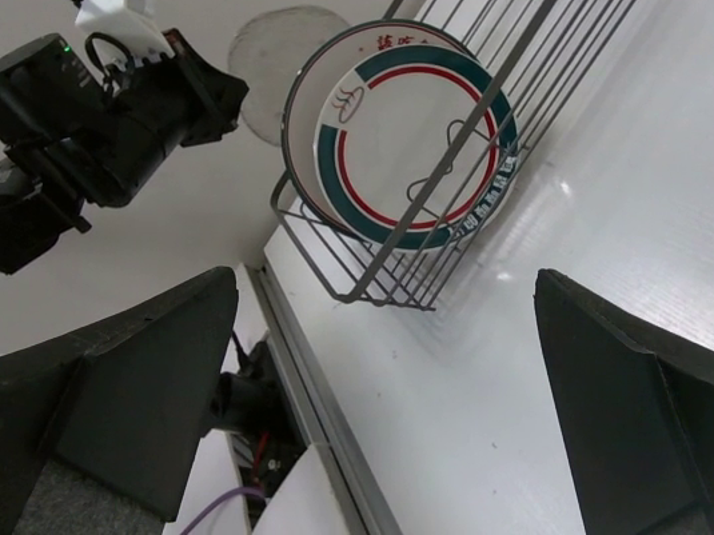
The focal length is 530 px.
Does the TCP fall short of the plate located at x=397, y=111 after 64 cm along its heading?
No.
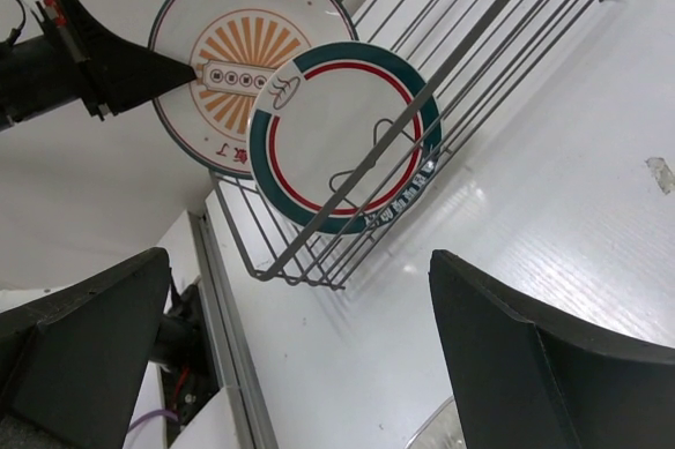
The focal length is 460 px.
Does the TCP fall short of the plate located at x=244, y=13 after 10 cm along its heading?
Yes.
